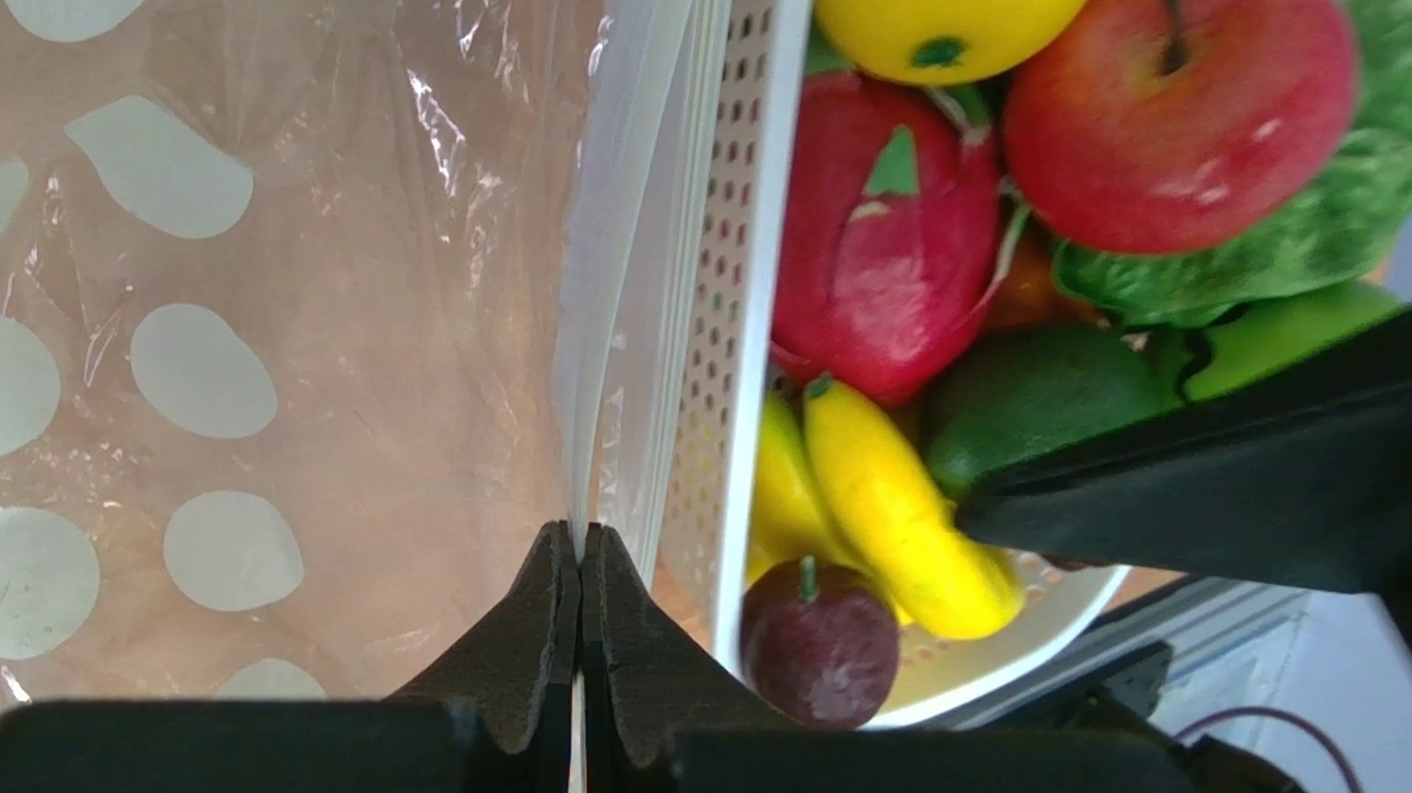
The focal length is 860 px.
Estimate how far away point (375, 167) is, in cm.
26.0
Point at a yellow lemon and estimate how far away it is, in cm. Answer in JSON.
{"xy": [933, 17], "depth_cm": 20.8}
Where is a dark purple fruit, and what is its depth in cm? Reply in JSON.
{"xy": [821, 633], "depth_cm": 26.9}
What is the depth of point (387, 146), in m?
0.260
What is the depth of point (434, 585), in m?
0.299
